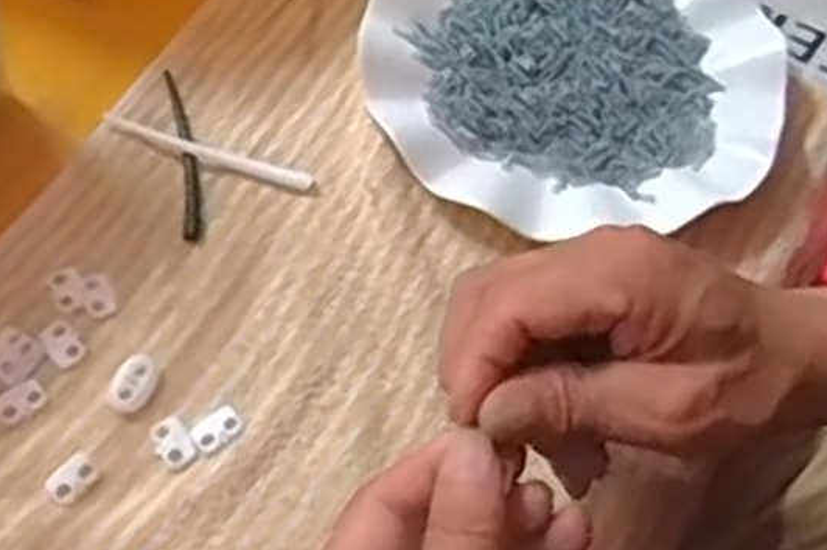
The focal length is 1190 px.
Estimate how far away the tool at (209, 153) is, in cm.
50.6
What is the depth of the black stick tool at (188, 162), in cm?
50.6
